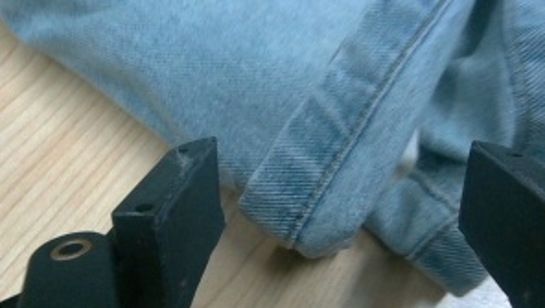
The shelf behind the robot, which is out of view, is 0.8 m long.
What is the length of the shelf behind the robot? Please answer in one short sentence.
The shelf is 0.8 m long.
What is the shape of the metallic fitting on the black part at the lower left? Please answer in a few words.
A round ring
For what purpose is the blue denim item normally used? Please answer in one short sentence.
It is normally worn as clothing.
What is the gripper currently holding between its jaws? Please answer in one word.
Nothing
Need depth of the spot at (x=520, y=80) from the camera. A rough figure will do.
The depth is 101 millimetres.
